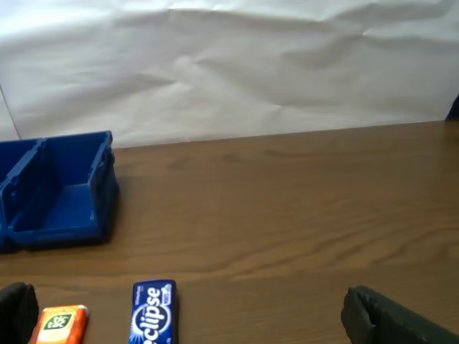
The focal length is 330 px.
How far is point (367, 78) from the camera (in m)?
0.56
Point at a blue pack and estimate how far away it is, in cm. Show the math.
Location: (151, 322)
Endpoints: (131, 321), (178, 321)
Apparent size = 178 − 131 = 47 px
Real size ≈ 3.7 cm
Depth = focal length × real size / apparent size = 330 × 3.7 / 47 = 26.0 cm
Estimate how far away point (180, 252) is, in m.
0.36
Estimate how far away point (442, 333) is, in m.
0.07
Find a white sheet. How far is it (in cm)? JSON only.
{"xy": [224, 61], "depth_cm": 53.0}
